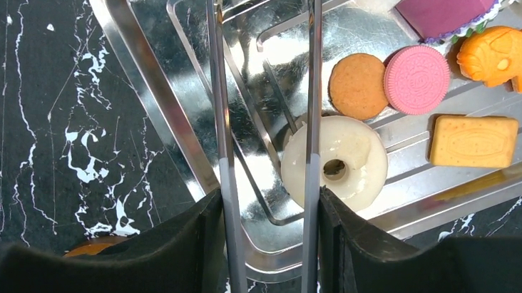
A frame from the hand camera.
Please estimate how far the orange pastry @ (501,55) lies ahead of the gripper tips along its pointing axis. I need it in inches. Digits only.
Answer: 3.3
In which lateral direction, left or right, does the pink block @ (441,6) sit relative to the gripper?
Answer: right
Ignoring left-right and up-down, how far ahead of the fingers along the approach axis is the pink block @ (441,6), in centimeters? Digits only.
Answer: 8.8
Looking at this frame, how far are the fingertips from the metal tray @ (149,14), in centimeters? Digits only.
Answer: 14.7
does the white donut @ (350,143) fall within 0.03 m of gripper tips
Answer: No.
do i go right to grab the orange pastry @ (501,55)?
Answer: Yes.
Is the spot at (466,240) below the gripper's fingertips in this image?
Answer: Yes.
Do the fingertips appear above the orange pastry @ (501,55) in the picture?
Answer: No.
